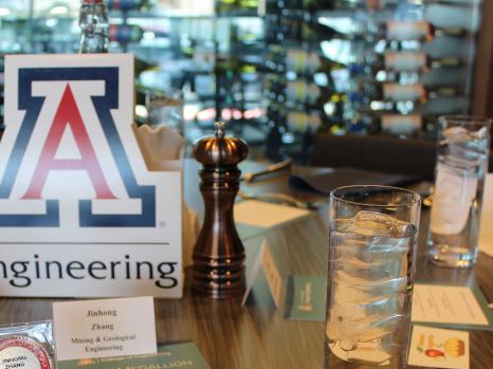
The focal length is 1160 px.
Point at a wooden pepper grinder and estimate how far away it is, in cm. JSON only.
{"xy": [219, 218], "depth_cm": 116.7}
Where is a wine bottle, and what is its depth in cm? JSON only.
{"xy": [417, 61], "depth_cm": 319.2}
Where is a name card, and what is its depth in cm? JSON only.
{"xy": [105, 328], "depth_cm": 103.3}
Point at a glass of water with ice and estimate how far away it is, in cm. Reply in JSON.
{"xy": [368, 307], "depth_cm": 89.1}
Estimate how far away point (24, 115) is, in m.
1.163
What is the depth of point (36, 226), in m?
1.175
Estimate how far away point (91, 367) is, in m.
1.006
